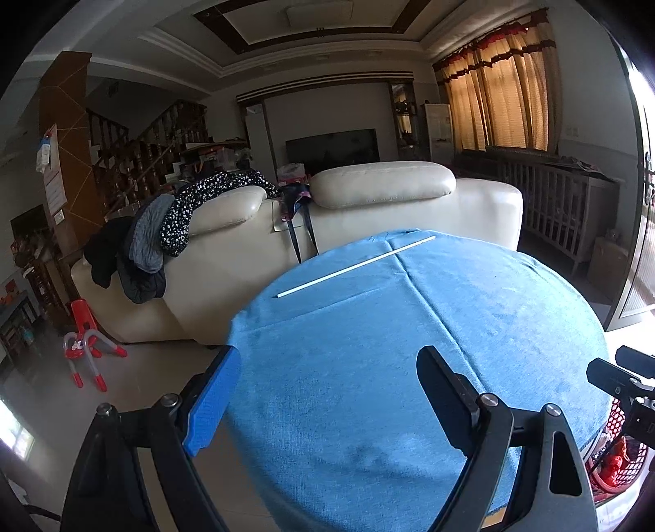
The surface at (x=197, y=144) appears at a camera distance of 3.31 m.
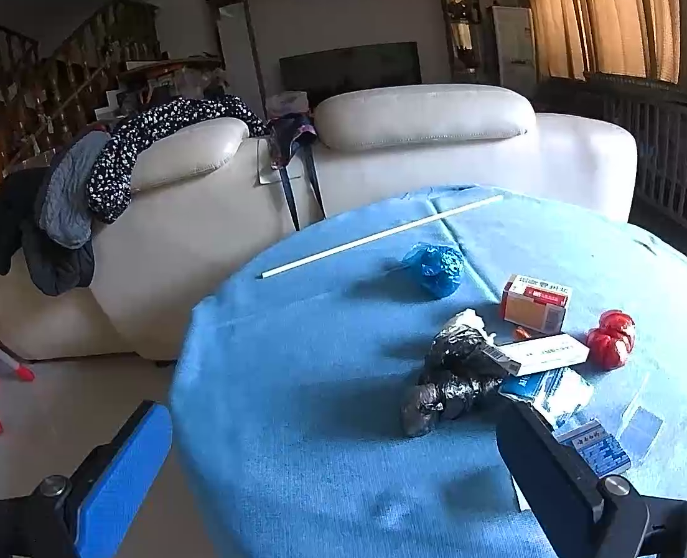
The surface at (x=529, y=100) appears at a camera distance of 3.65 m.
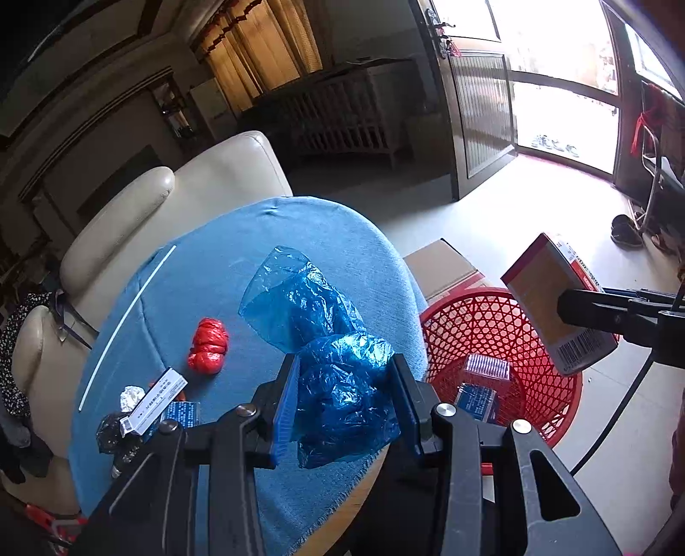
The surface at (x=258, y=434) appears at a camera distance of 0.07 m.
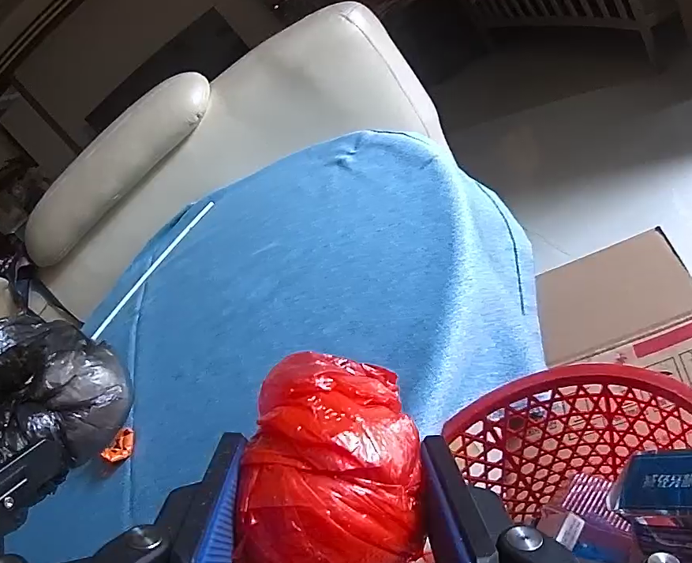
The surface at (x=581, y=365) appears at a camera distance of 0.28 m.
